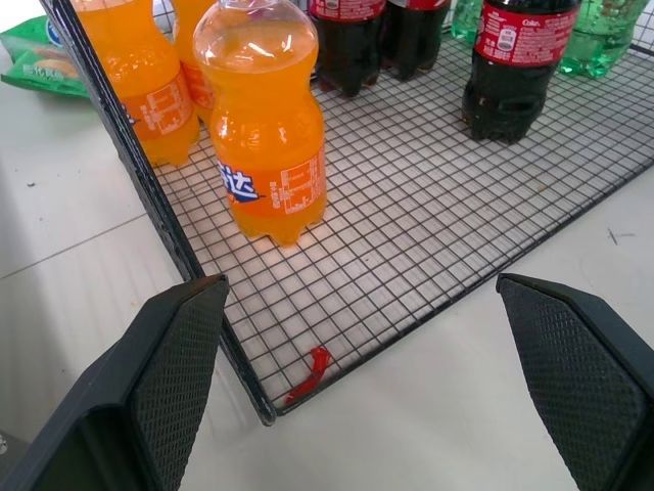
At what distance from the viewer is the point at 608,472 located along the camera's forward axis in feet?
0.211

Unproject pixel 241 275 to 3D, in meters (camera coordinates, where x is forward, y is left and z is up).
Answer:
(0.250, 0.053, -0.017)

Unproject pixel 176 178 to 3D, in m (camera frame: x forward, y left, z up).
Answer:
(0.302, 0.113, 0.052)

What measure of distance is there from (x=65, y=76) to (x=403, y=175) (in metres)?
0.305

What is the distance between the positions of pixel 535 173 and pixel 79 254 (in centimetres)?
32.3

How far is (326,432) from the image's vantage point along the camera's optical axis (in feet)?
0.625

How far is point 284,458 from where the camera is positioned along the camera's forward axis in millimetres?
184

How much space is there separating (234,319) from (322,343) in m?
0.053

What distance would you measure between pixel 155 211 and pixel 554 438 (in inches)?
4.22

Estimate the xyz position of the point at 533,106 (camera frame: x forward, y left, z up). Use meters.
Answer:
(0.288, -0.150, 0.102)

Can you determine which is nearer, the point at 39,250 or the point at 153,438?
the point at 153,438

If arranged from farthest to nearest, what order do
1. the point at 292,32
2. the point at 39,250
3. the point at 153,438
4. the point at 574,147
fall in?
1. the point at 574,147
2. the point at 39,250
3. the point at 292,32
4. the point at 153,438

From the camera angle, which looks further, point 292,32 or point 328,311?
point 328,311

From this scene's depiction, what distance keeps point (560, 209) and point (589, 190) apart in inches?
1.24

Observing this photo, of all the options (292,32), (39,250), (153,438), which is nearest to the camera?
(153,438)

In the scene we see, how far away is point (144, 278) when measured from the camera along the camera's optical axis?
249mm

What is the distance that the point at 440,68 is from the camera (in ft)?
1.293

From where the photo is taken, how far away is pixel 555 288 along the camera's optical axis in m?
0.084

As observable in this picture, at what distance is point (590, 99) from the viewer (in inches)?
13.92

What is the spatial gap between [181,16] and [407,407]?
0.266m

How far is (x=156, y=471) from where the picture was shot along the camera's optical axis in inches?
2.50

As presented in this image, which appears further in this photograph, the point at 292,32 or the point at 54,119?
the point at 54,119

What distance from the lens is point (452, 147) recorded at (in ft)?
1.042
